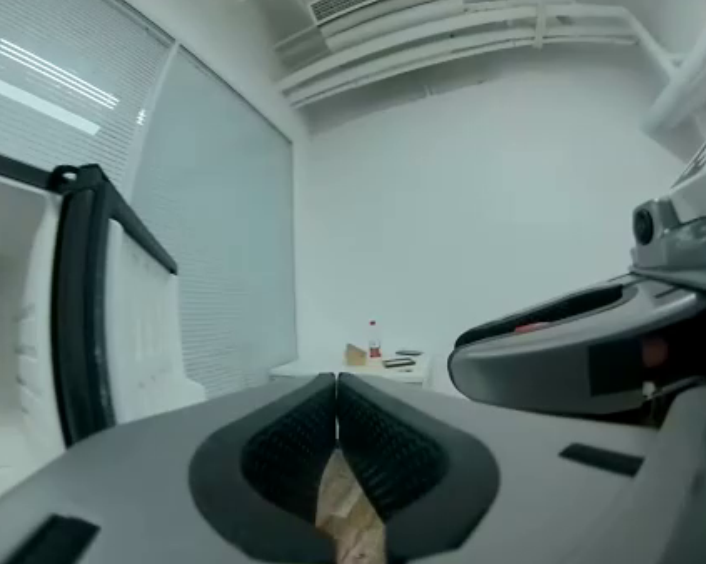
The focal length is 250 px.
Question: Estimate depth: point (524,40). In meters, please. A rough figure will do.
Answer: 1.12 m

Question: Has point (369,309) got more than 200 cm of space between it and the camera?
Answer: no

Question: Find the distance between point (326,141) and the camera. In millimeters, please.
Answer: 1928 mm

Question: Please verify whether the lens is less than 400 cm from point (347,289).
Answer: yes

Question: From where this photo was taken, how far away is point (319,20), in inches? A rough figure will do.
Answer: 44 in

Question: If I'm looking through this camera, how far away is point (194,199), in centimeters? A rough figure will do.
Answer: 95 cm

